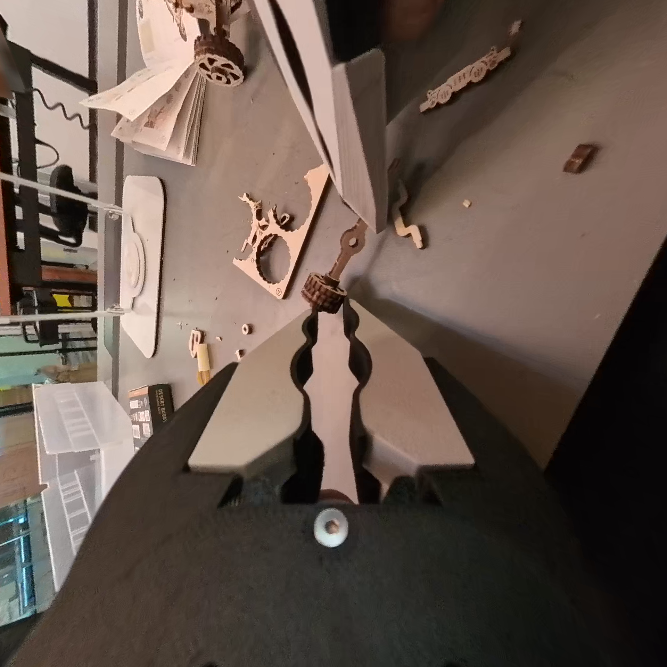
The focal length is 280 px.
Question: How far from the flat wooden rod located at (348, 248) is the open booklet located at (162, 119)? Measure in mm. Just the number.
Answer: 251

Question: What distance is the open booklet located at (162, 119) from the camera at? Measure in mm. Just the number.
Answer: 252

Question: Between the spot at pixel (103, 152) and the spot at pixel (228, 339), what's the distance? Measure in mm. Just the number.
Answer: 518

